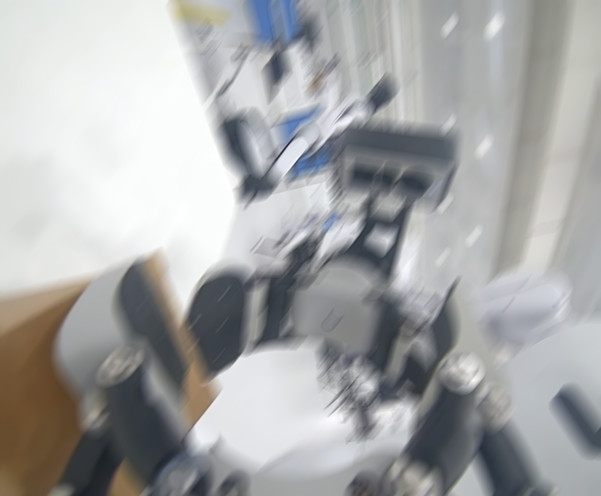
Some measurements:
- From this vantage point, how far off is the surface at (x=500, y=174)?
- The depth is 5585 millimetres.
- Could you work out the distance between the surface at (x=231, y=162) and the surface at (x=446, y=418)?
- My estimate is 2727 millimetres.
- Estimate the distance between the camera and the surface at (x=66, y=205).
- I'd estimate 217 millimetres.
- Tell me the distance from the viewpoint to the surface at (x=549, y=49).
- Close to 4075 millimetres.
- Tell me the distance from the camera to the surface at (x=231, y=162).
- The camera is 2623 millimetres from the surface at (x=231, y=162).
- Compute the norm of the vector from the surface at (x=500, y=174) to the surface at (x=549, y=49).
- I get 2045 millimetres.
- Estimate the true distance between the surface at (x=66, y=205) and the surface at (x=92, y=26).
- Just about 196 millimetres.
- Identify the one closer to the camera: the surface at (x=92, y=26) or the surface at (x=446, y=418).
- The surface at (x=446, y=418) is closer.
